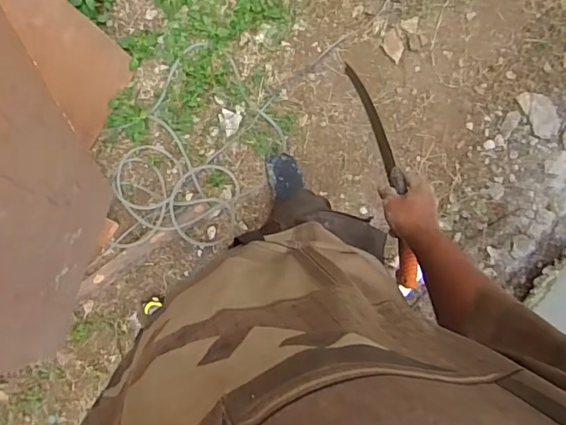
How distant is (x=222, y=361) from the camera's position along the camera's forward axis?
0.330 m

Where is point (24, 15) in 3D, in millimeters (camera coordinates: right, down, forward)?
(-520, -397, 978)

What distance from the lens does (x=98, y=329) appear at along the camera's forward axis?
4.427ft

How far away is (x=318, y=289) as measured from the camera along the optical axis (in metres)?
0.408

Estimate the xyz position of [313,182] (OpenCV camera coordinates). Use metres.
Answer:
(0.085, -0.082, 1.379)

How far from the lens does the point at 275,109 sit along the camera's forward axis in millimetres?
1354

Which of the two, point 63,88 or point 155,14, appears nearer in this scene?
point 63,88

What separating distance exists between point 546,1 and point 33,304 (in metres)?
1.495

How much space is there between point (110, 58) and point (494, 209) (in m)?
1.102

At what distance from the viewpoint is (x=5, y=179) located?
598mm

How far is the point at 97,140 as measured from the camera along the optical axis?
132.3 cm

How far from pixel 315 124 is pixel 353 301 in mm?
1035

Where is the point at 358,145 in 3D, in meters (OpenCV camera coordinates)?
(0.209, -0.184, 1.365)

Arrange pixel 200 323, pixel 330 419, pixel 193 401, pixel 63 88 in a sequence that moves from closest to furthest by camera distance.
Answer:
pixel 330 419 → pixel 193 401 → pixel 200 323 → pixel 63 88

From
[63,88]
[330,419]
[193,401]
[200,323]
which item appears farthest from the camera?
[63,88]

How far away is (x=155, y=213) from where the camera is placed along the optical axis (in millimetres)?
1347

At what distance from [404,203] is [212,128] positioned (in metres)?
0.790

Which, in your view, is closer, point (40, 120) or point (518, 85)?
point (40, 120)

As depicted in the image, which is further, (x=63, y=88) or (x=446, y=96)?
(x=446, y=96)

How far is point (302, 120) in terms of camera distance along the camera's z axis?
4.483 feet

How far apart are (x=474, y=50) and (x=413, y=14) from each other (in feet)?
0.657

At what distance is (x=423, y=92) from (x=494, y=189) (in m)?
0.342

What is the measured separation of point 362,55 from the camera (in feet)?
4.442
